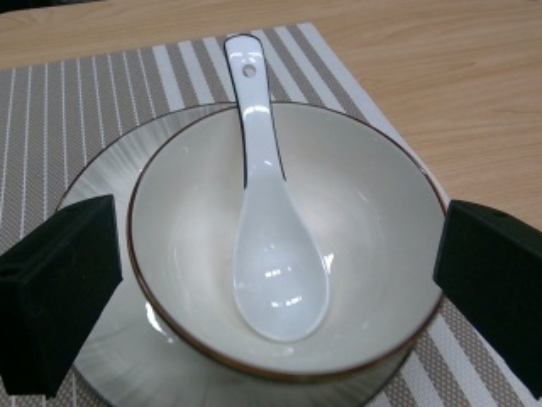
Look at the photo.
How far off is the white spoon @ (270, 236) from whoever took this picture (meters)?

0.164 m.

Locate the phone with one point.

The camera can't see the phone from here.

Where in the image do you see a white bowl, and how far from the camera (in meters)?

(359, 211), 0.168 m

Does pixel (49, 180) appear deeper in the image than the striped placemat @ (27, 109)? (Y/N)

N.

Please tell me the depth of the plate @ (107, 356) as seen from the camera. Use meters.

0.149 m.

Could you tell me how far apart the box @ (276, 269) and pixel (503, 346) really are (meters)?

I can't find the box in this picture.

